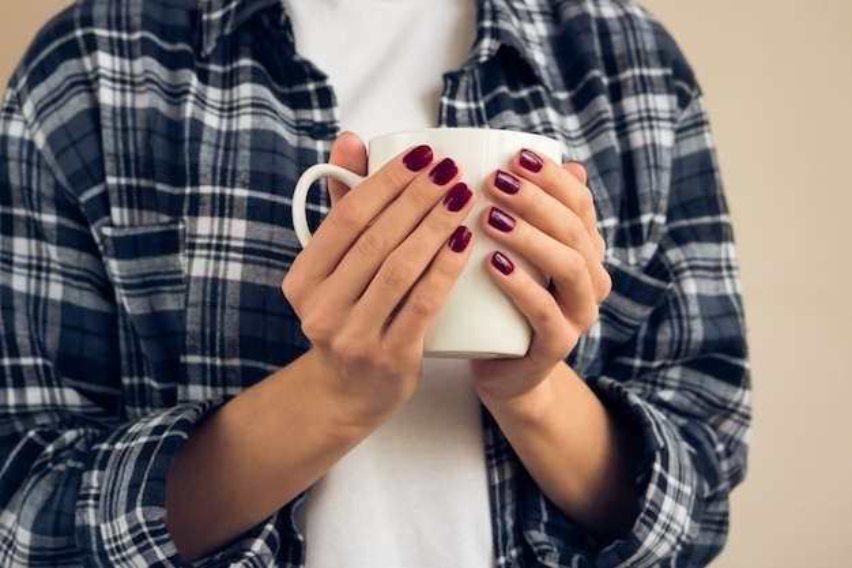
Q: please estimate depth for the white ceramic mug
Reply in plain English.
A: 0.663 m or so.
